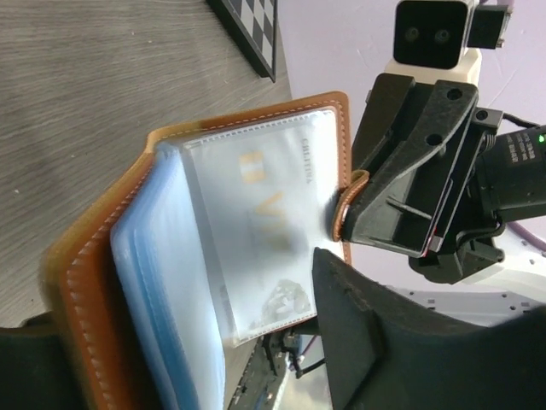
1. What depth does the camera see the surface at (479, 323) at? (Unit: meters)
0.465 m
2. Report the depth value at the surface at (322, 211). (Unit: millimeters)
151 mm
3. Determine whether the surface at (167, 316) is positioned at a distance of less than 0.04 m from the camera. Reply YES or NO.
NO
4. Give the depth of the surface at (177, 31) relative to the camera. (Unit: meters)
0.348 m
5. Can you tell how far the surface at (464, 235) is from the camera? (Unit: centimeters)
30.7 cm
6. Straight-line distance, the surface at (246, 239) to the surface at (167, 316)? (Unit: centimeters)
6.6 cm
